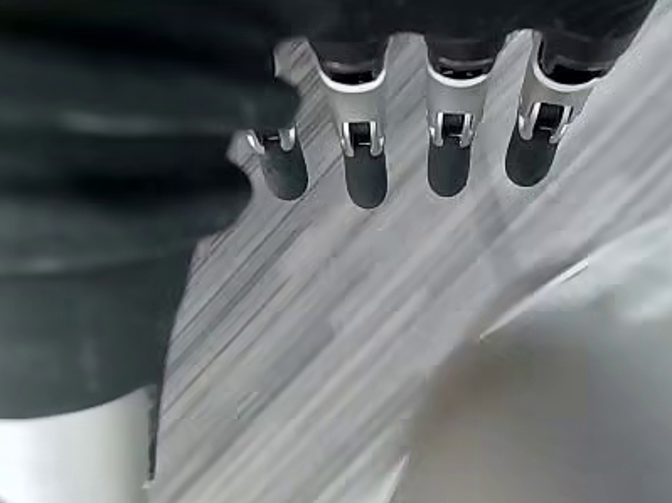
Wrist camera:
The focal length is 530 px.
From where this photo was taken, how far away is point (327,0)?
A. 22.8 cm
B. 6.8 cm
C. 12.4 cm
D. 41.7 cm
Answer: B
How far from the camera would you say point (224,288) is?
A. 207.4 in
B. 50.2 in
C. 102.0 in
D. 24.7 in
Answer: D
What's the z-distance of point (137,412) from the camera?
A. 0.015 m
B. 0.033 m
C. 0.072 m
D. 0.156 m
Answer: C
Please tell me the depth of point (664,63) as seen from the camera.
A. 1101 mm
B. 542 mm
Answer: B
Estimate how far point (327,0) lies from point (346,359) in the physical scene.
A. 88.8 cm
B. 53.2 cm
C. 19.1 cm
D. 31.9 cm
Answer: B
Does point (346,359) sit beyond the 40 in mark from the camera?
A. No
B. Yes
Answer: A
